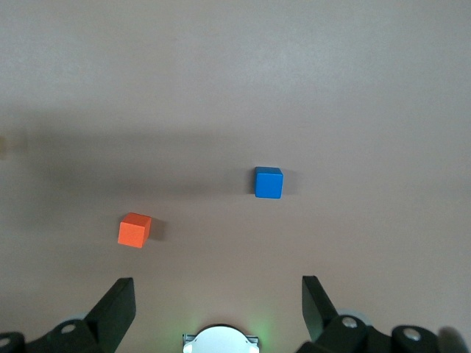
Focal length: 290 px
If the end effector travels 8 inches straight along where it's pointed, does it stop short of the small dark blue cube at [269, 182]? True or false?
True.
how far do I still have to push forward to be even with the lighter orange-red cube at [134, 229]
Measure in inches. Number only.
15.6
How far should you strafe to line up with the small dark blue cube at [269, 182] (inches)? Number only. Positive means right.
3.0
Sideways move to line up with the lighter orange-red cube at [134, 229], please. Measure in inches. Number only. Positive means right.
-7.5
